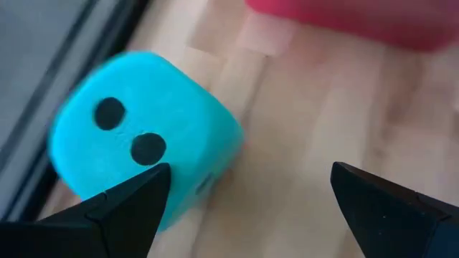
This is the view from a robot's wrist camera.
- How far ahead, along the approach direction, is the teal soft die from the gripper fingers?
- 7 millimetres
- In this picture, the teal soft die is left of the gripper or right?
- left
- In the robot's wrist image, does the tool tip move up or down to aim at the teal soft die?
- up
